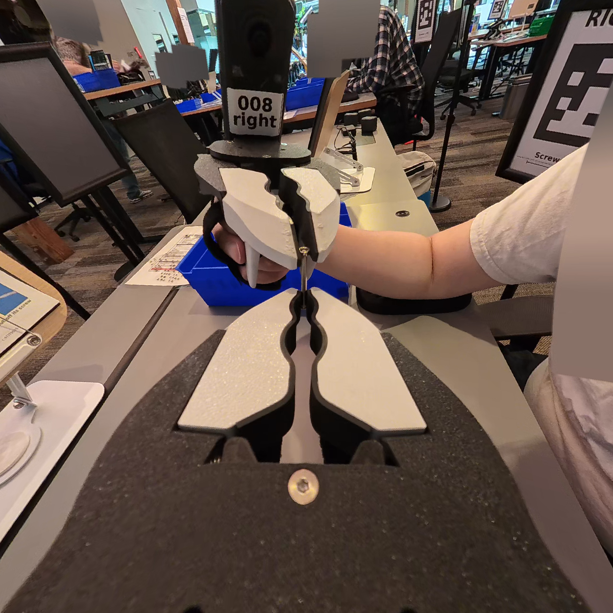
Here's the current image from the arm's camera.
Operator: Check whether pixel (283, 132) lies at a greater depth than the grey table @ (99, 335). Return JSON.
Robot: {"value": true}
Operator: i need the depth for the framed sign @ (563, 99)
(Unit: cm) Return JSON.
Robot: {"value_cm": 50.5}
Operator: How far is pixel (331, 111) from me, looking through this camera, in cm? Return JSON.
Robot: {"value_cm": 76.9}
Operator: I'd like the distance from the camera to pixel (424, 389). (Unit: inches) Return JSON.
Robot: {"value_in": 2.9}
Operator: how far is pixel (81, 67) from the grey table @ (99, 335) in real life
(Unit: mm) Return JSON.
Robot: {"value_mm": 2965}
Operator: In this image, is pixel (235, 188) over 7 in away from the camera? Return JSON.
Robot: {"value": false}
